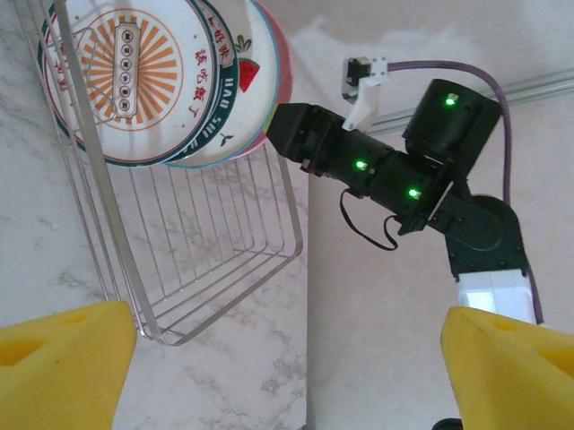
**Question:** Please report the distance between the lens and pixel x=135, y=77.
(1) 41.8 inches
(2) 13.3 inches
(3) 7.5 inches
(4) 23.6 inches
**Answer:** 2

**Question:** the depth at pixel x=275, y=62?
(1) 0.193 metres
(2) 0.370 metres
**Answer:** 2

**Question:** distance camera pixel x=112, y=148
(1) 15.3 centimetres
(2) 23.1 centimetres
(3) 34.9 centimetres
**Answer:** 3

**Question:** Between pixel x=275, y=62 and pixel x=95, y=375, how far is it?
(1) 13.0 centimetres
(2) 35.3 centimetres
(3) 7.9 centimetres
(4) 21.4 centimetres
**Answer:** 2

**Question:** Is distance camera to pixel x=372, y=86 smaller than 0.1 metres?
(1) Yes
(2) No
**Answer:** 2

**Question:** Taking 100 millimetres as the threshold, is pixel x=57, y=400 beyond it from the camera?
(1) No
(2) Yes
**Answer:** 1

